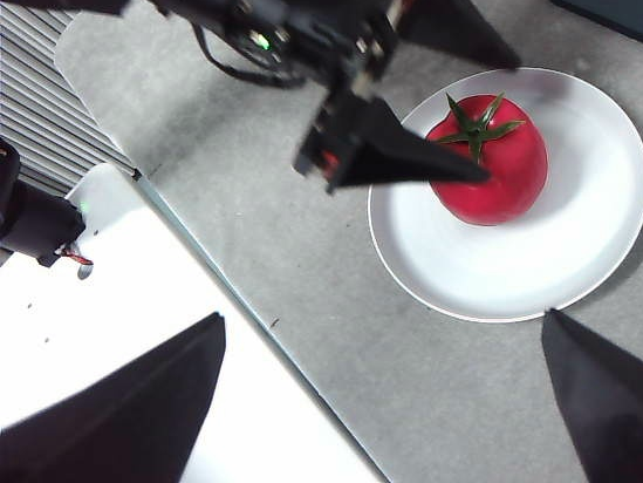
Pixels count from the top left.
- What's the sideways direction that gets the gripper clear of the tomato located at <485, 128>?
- left
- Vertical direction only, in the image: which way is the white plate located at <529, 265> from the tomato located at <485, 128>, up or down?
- down
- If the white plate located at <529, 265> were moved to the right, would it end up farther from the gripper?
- yes
